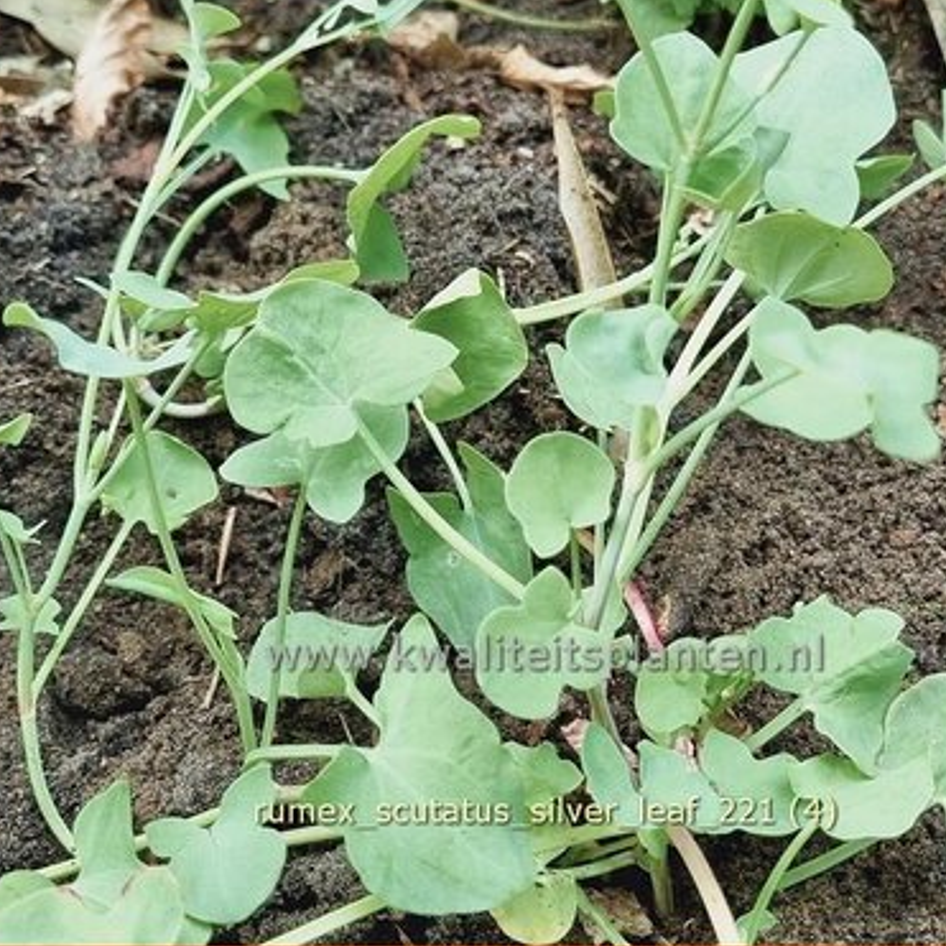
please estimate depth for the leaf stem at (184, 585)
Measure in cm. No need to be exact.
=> 53
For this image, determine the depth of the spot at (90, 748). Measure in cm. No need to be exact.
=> 56
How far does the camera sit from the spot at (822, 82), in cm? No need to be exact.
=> 53
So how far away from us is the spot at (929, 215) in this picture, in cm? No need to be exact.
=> 67
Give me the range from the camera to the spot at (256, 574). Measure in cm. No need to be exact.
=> 60
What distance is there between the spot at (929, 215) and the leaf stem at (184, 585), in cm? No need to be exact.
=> 24
